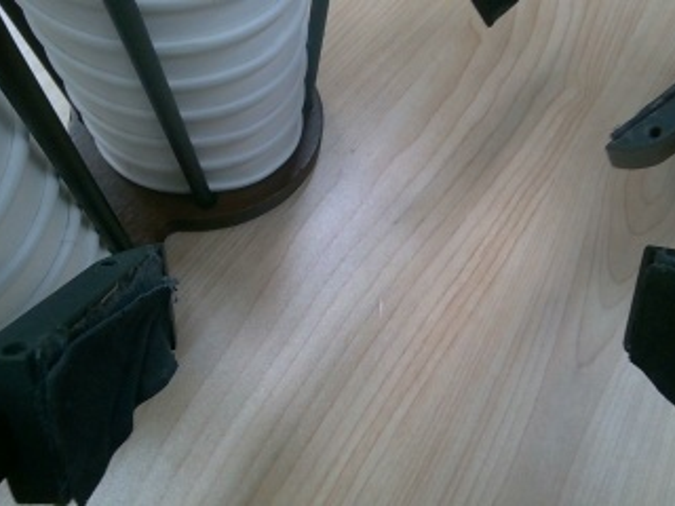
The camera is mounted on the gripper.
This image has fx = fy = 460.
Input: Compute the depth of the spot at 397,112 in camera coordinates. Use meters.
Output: I'd say 0.229m.
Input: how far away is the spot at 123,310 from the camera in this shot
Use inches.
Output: The camera is 2.9in from the spot at 123,310.
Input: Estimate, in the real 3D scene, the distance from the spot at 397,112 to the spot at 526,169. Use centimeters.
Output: It's about 6.9cm.
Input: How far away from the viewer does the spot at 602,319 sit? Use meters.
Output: 0.190m.
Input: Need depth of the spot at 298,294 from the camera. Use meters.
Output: Estimated at 0.183m.
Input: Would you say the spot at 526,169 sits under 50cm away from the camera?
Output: Yes
